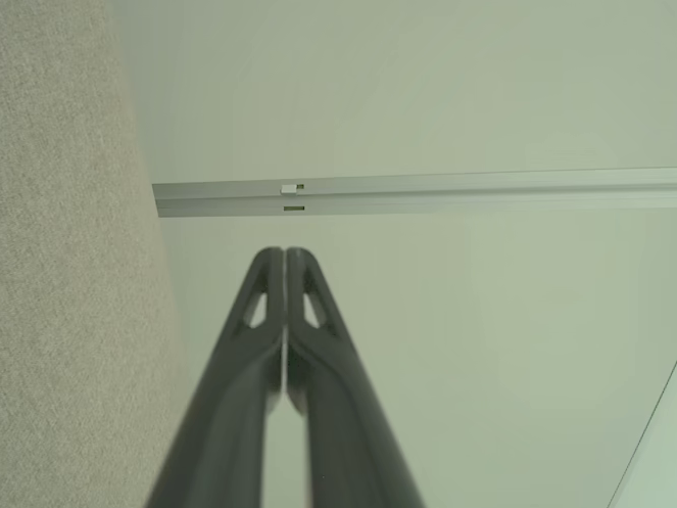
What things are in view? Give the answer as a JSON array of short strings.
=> ["dark gripper fingers", "pale metal rail with small slots", "smooth pale panels", "speckled beige-grey surface"]
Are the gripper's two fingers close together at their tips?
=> Yes, the tips of the two fingers are almost touching.
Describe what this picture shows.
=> A dark two-fingered gripper points toward a pale metal rail with small slots running between smooth pale panels, with a speckled beige-grey surface on the left.
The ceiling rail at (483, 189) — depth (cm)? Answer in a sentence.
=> The depth is 79cm.
